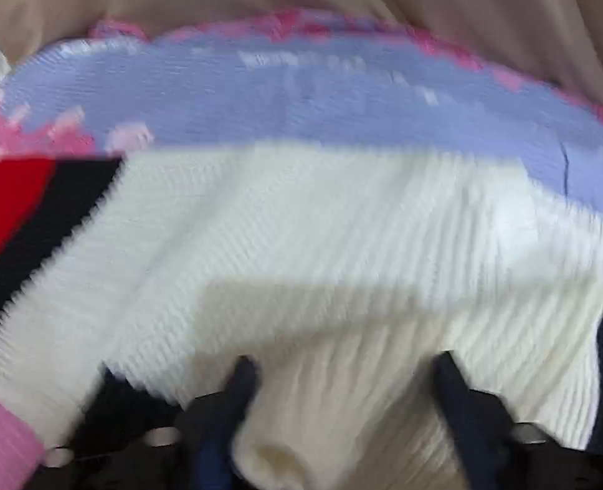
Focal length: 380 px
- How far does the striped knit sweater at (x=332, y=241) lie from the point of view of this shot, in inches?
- 6.2 in
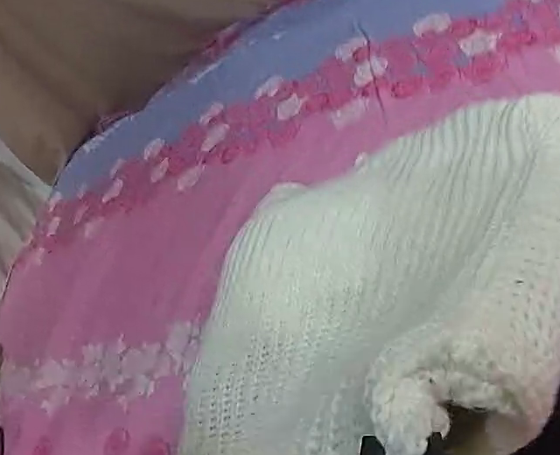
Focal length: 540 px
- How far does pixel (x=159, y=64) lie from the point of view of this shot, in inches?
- 34.4 in
